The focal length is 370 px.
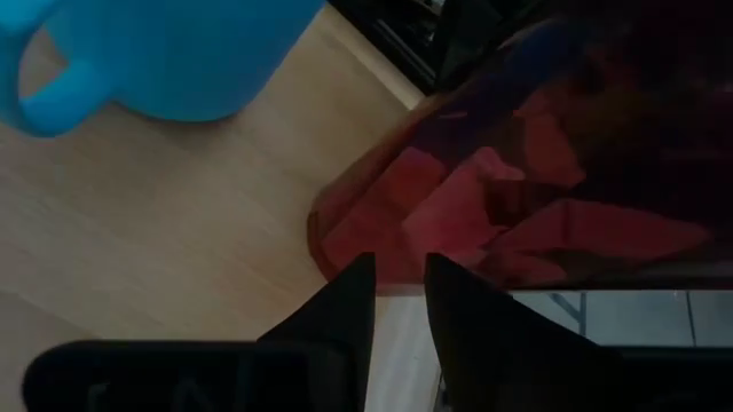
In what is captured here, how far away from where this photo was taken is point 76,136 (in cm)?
14.2

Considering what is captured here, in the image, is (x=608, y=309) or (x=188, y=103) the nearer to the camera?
(x=188, y=103)

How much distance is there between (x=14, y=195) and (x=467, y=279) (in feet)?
0.496

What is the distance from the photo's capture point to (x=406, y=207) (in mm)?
129

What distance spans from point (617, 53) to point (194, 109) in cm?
13.4

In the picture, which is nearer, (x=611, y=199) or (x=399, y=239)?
(x=611, y=199)

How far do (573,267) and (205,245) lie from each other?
0.454 feet

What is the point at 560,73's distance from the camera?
0.084 metres

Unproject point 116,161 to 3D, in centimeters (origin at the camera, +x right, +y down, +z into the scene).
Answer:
(-10.2, -1.9, 14.8)

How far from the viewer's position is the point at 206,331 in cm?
14.8

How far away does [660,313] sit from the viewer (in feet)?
10.080

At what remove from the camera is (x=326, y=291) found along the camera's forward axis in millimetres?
79

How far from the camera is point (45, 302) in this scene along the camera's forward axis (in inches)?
4.78

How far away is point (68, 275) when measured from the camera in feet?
0.418

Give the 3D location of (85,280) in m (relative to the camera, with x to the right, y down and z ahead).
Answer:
(-0.100, 0.025, 0.130)

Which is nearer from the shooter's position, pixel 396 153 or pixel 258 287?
pixel 396 153

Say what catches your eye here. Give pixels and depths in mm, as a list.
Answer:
- dark red cup (550, 172): 92 mm
